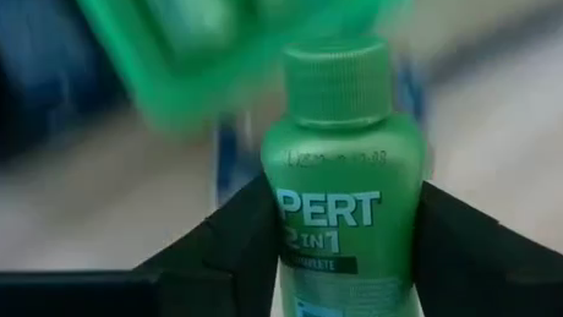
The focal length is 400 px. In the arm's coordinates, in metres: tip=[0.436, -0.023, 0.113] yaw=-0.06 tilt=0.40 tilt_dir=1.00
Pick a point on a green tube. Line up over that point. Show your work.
Green tube: at (339, 203)
Going straight down, the gripper lands at: (339, 188)
Offset right in the picture ~ -0.008 m
Offset up in the picture ~ 0.002 m
Picture right, in the arm's axes = (cos(yaw), sin(yaw)) = (cos(-0.06), sin(-0.06)) = (0.998, -0.060)
Picture up, in the arm's axes = (-sin(yaw), cos(yaw)) = (0.060, 0.998)
Move = offset right * picture right + offset up * picture up = -0.008 * (0.998, -0.060) + 0.002 * (0.060, 0.998) = (-0.008, 0.002) m
New position = tip + move = (0.436, -0.023) + (-0.008, 0.002) = (0.428, -0.021) m
Length of the move = sqrt((-0.008)**2 + 0.002**2) = 0.008 m
Lined up before the move (within 0.02 m)? 0.008 < 0.02, so yes
